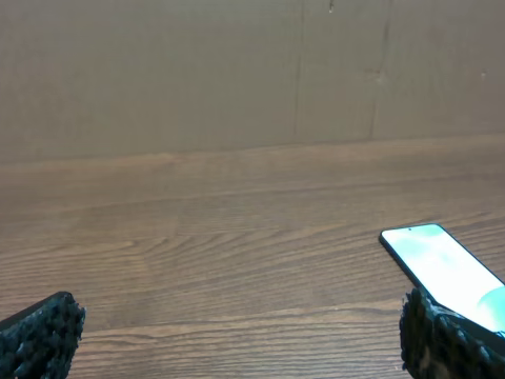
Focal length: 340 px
<question>What's the straight-line gap from fingertip to the phone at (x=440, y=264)?
a. 31.3 centimetres b. 21.4 centimetres</question>
<answer>a</answer>
